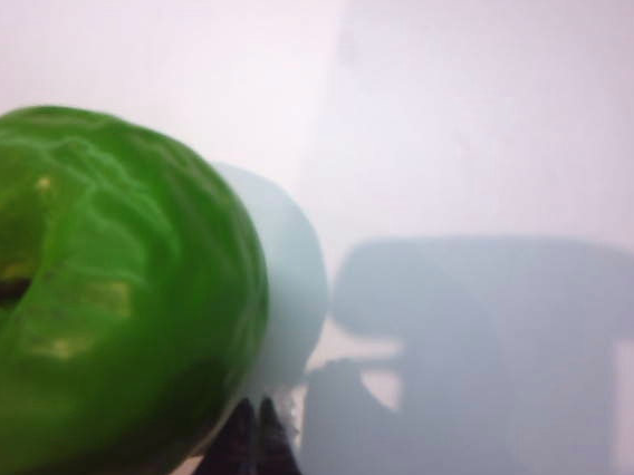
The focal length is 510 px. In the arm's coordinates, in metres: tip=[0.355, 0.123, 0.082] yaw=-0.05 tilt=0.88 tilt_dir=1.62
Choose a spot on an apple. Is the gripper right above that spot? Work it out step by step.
Apple: at (105, 310)
Spot straight below the gripper: (294, 400)
Error right in the picture: about -0.020 m
Error up in the picture: about 0.015 m
Picture right, in the arm's axes = (cos(yaw), sin(yaw)) = (cos(-0.05), sin(-0.05)) = (0.999, -0.050)
Picture up, in the arm's axes = (-sin(yaw), cos(yaw)) = (0.050, 0.999)
Move = error right * picture right + error up * picture up = -0.020 * (0.999, -0.050) + 0.015 * (0.050, 0.999) = (-0.019, 0.016) m
Goal = tip + move = (0.355, 0.123) + (-0.019, 0.016) = (0.336, 0.139) m
Distance to move = sqrt((-0.019)^2 + 0.016^2) = 0.025 m
Lined up (within 0.02 m)? 0.025 >= 0.02, so no
